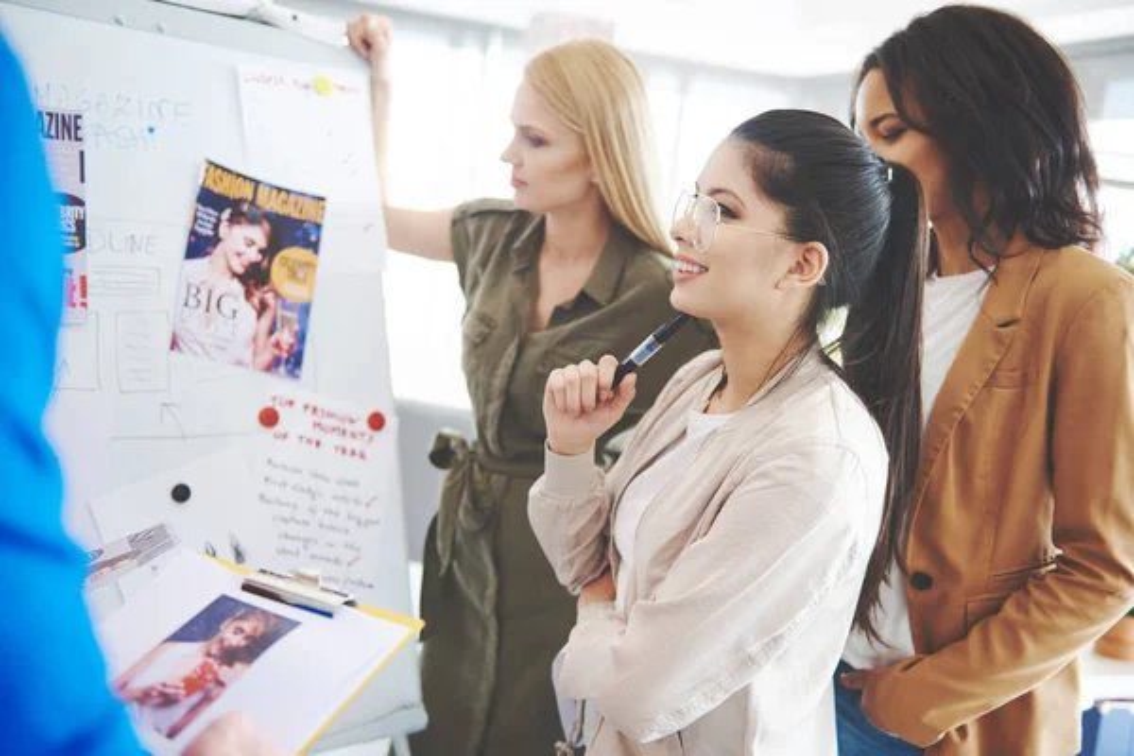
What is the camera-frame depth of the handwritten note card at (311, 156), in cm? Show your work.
Opposite edges: (300, 65), (323, 269)
Actual span across the view ≈ 31.6 cm
Apparent span = √((323 − 300)² + (269 − 65)²) = 205 px
Focal length ≈ 810 px
Depth = focal length × actual span / apparent span = 810 × 31.6 / 205 = 124.9 cm
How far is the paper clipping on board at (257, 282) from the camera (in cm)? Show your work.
Opposite edges: (266, 182), (232, 365)
Actual span across the view ≈ 26.6 cm
Apparent span = √((266 − 232)² + (365 − 182)²) = 186 px
Depth = focal length × actual span / apparent span = 810 × 26.6 / 186 = 115.8 cm
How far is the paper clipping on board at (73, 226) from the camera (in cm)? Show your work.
Opposite edges: (61, 110), (72, 325)
Actual span across the view ≈ 27.4 cm
Apparent span = √((72 − 61)² + (325 − 110)²) = 215 px
Depth = focal length × actual span / apparent span = 810 × 27.4 / 215 = 103.2 cm
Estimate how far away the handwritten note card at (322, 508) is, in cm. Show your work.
Opposite edges: (326, 398), (326, 584)
Actual span across the view ≈ 27.7 cm
Apparent span = 584 − 398 = 186 px
Depth = focal length × actual span / apparent span = 810 × 27.7 / 186 = 120.6 cm
